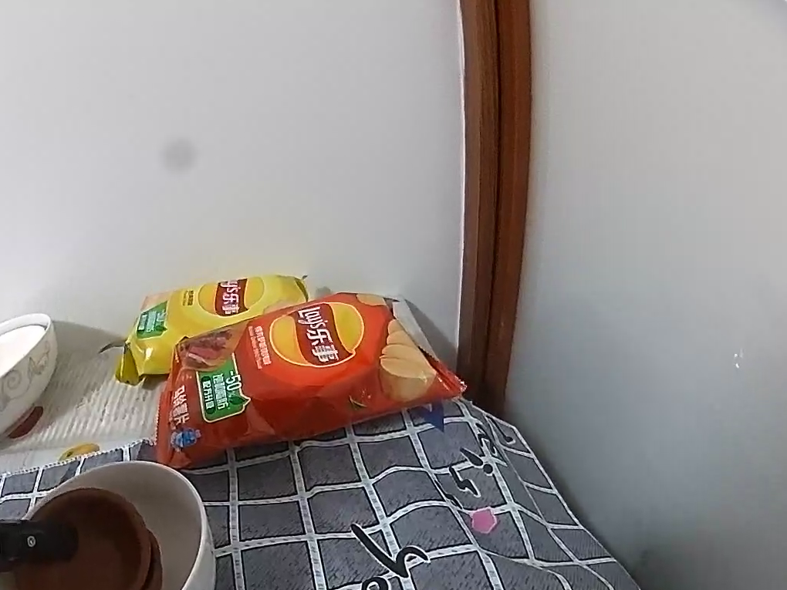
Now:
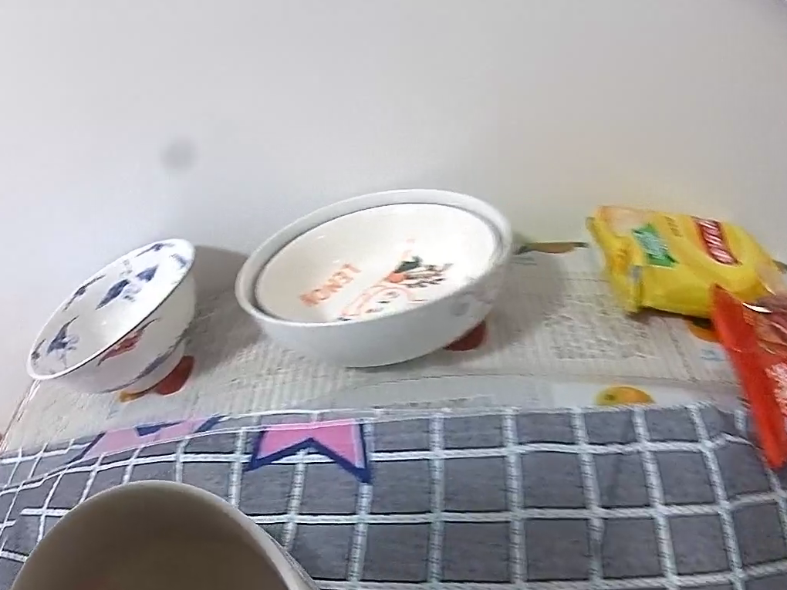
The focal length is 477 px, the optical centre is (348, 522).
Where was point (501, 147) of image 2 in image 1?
[84, 267]
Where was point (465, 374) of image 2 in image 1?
[3, 454]
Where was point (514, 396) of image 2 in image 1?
[13, 465]
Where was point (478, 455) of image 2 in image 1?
out of view
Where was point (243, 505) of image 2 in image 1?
out of view
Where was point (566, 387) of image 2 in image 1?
[48, 452]
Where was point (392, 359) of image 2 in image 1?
out of view
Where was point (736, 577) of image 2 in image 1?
hidden
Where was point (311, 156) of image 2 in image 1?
out of view
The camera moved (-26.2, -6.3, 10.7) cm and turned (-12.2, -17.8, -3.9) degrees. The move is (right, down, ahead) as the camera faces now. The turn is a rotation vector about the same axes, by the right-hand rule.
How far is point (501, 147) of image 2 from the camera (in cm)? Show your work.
In image 1: (84, 267)
Lens distortion: too large to triangulate
Depth: about 28.7 cm
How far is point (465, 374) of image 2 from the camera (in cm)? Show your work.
In image 1: (3, 454)
Lens distortion: too large to triangulate
Depth: about 29.4 cm
